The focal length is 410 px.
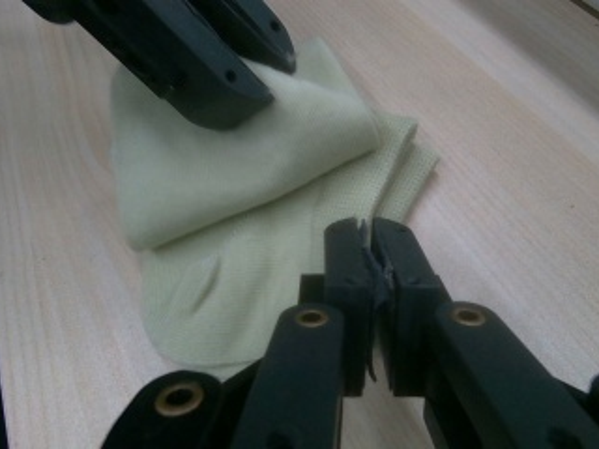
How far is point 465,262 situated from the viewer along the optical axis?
11.7 centimetres

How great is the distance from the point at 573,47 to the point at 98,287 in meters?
0.189

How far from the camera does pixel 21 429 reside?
0.410ft

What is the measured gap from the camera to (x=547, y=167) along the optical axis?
124mm

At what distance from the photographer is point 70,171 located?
0.168 m

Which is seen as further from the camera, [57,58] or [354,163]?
[57,58]

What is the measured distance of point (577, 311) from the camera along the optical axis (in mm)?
105

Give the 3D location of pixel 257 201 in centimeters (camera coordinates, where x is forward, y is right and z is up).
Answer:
(12.1, -1.2, 0.7)

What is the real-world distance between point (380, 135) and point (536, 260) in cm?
5.8

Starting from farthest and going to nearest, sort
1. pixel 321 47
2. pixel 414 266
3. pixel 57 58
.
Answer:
pixel 57 58 → pixel 321 47 → pixel 414 266

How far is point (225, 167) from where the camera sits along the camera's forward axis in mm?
124

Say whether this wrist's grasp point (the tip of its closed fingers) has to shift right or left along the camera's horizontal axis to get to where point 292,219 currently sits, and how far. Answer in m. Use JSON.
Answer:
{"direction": "left", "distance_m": 0.018}

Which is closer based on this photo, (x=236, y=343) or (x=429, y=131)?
(x=236, y=343)

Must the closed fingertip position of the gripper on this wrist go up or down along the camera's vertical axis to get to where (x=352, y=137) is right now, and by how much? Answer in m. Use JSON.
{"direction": "up", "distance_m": 0.030}

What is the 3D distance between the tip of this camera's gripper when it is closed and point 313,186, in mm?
24

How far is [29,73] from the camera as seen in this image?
7.96 inches

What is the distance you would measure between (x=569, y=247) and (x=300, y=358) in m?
0.097

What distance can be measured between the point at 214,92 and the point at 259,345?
6.0 cm

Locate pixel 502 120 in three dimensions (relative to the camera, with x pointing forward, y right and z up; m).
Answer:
(0.135, 0.070, 0.036)

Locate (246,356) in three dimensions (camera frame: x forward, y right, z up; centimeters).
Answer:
(10.2, -1.3, -3.3)

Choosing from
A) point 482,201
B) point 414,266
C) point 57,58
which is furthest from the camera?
point 57,58

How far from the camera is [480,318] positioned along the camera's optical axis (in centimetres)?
6.3

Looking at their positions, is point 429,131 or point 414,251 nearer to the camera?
point 414,251

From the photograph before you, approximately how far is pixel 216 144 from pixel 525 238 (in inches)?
3.82

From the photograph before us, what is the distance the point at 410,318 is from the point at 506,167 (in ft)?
0.275

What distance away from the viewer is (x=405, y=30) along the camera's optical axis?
0.163 meters

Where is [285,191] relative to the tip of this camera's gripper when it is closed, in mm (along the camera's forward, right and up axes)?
(7, -20, 16)
